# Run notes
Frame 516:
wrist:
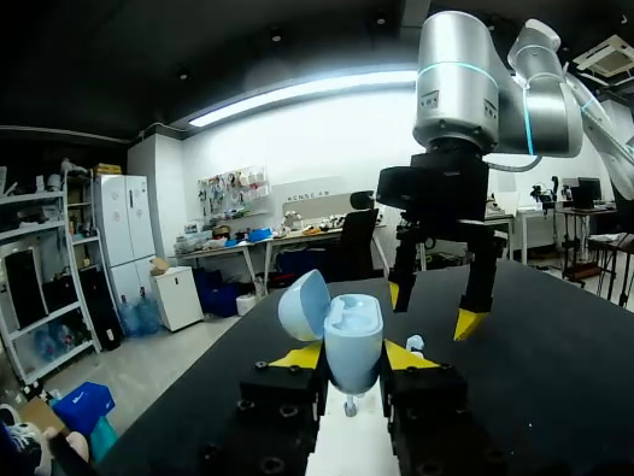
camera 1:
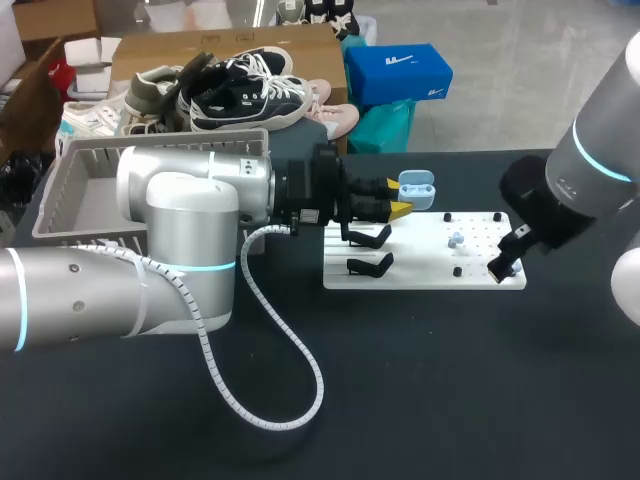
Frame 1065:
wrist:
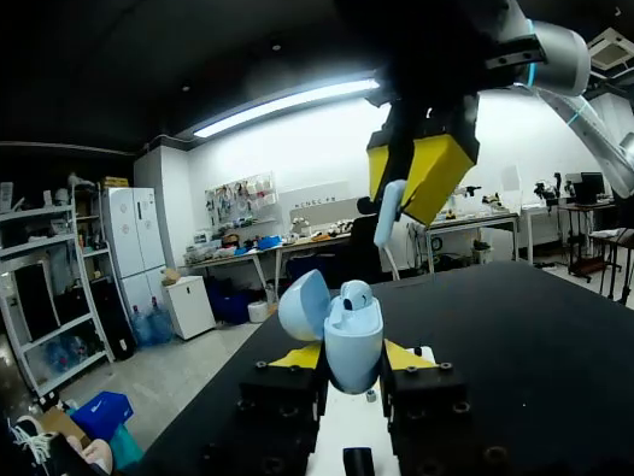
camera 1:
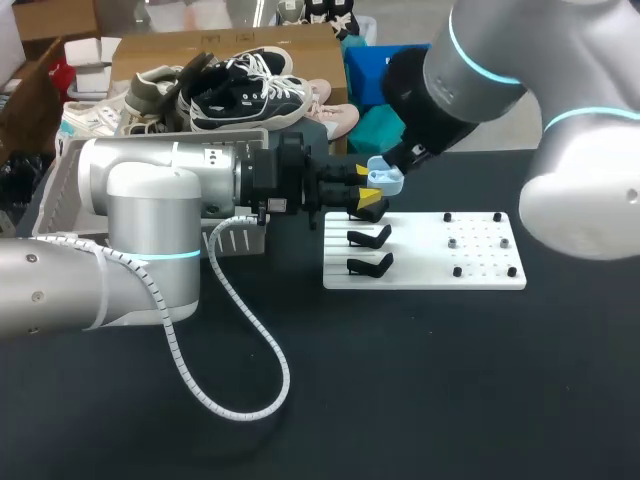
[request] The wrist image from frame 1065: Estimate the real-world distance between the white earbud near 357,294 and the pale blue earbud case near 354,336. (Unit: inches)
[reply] 1.0 inches
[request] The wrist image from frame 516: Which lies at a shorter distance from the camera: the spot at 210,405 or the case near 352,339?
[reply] The case near 352,339
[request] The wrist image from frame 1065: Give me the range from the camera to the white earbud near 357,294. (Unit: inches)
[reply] 4.2 inches
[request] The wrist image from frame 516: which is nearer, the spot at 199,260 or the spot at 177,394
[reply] The spot at 177,394
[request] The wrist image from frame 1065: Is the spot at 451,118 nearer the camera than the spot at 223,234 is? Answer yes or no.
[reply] Yes
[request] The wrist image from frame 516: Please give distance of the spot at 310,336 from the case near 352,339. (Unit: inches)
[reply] 0.9 inches
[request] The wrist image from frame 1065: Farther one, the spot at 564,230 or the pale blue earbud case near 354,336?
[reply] The spot at 564,230
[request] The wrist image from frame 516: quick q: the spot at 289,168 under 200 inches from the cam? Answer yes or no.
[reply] Yes
